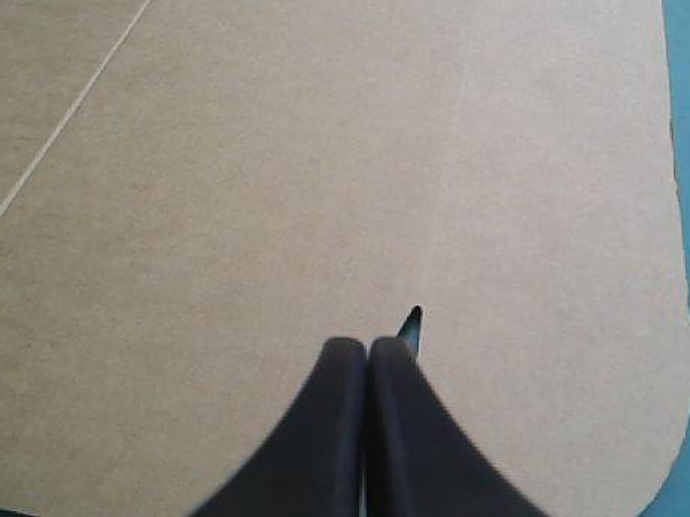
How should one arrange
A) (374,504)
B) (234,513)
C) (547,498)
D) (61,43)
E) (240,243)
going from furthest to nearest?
1. (61,43)
2. (240,243)
3. (547,498)
4. (374,504)
5. (234,513)

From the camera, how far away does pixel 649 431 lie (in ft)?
0.843

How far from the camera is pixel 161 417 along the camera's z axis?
261 mm

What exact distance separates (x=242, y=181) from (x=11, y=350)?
4.43 inches

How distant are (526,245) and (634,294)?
0.045m

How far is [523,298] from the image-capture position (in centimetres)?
28.9

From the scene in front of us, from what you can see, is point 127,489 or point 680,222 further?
point 680,222

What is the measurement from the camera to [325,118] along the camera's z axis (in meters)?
0.349

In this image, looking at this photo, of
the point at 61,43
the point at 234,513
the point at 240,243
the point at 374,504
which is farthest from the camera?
the point at 61,43

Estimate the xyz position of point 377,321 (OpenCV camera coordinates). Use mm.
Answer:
(12, 24, 282)

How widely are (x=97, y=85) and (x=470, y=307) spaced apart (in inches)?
8.39

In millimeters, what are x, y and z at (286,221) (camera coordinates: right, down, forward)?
(-25, -16, 311)

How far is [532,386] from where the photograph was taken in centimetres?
26.7

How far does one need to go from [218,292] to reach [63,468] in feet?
0.261

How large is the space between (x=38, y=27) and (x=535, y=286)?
0.285 m

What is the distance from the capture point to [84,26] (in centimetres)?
38.3

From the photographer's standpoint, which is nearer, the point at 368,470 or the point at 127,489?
the point at 368,470

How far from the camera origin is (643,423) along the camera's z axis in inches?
10.18

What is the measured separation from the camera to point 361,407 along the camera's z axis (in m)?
0.098

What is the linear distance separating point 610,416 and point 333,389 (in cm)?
18.9

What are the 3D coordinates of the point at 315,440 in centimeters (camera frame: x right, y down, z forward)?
(-0.3, 2.1, 8.8)

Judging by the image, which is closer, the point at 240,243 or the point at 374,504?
the point at 374,504

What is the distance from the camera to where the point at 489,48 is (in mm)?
381
